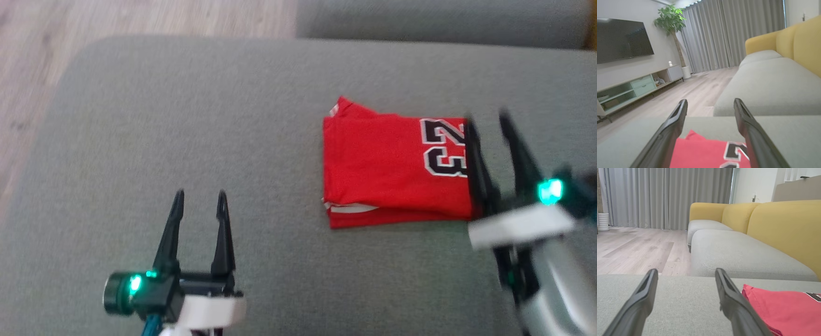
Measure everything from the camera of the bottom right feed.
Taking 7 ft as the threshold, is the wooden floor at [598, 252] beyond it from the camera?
Nope

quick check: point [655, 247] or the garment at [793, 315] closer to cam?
The garment at [793, 315]

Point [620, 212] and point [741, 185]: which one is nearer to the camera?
Point [741, 185]

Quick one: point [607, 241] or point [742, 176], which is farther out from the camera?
Point [742, 176]

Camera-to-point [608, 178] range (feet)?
10.2 ft

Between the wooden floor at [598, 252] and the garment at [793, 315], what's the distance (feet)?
6.5 ft

